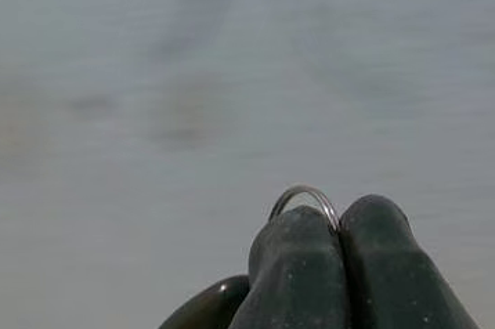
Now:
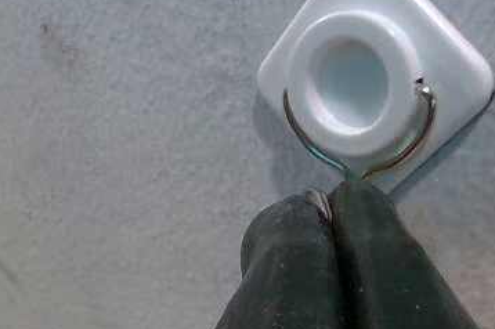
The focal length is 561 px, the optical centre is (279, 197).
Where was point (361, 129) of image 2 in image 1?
out of view
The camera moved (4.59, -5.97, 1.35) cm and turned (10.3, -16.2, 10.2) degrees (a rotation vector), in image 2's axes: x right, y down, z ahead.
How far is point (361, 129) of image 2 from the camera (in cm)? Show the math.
Same point in image 1: out of view, so can't triangulate
Depth by eye ≈ 11.7 cm
